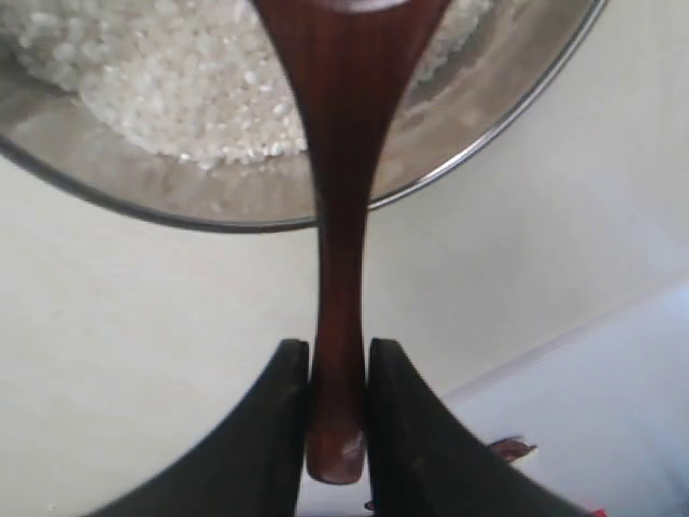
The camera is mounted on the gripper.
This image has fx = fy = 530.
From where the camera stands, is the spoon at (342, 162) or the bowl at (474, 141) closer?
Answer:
The spoon.
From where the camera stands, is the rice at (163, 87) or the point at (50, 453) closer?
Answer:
The rice at (163, 87).
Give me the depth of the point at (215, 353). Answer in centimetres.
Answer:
28.7 centimetres.
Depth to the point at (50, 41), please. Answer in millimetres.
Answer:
107 millimetres.
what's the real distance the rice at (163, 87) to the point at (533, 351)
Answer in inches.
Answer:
14.5 inches.
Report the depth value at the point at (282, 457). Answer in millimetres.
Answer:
74 millimetres.
